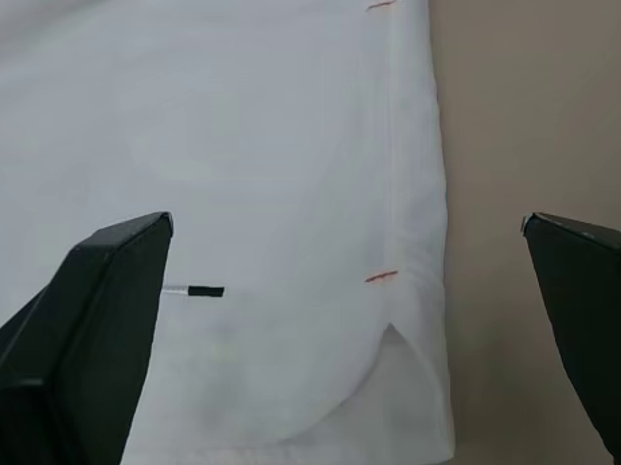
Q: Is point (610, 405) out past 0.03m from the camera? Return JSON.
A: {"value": true}
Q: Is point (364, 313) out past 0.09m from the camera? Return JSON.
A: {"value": true}
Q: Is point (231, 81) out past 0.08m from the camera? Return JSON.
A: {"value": true}
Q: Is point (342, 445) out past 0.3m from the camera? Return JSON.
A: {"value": false}
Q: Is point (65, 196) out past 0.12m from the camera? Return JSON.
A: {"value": true}
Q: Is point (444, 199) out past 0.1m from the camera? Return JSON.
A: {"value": true}
